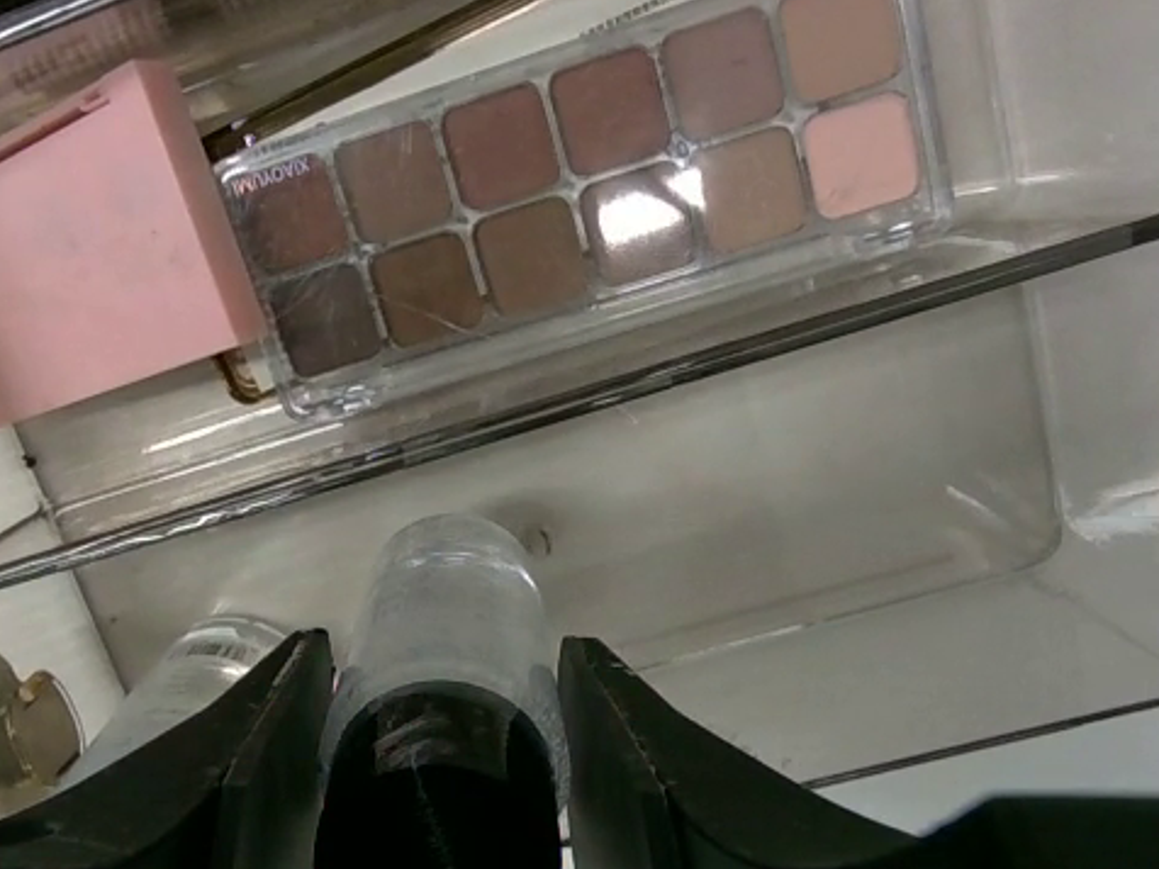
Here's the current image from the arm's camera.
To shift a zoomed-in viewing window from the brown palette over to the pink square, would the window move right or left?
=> Left
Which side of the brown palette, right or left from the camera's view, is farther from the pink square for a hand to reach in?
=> Right
